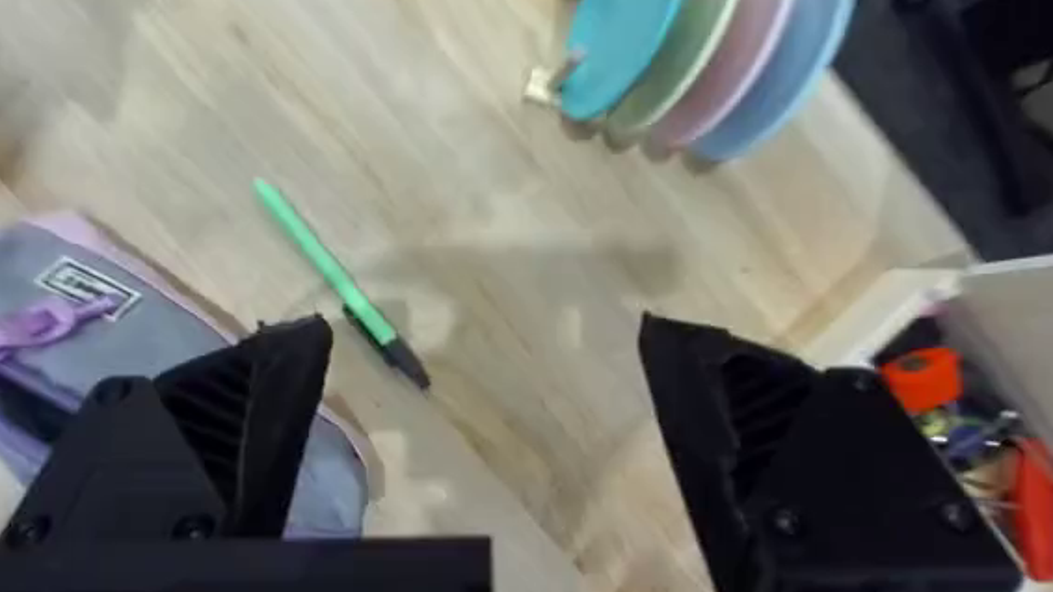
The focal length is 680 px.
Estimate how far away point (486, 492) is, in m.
0.39
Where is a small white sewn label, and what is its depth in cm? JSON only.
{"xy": [69, 278], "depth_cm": 30.6}
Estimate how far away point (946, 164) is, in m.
1.39
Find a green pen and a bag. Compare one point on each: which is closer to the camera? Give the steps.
Green pen: at (363, 313), depth ≈ 37.2 cm
Bag: at (60, 315), depth ≈ 28.1 cm
Compare the depths: 28.1 < 37.2
Closer: bag
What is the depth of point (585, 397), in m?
0.40
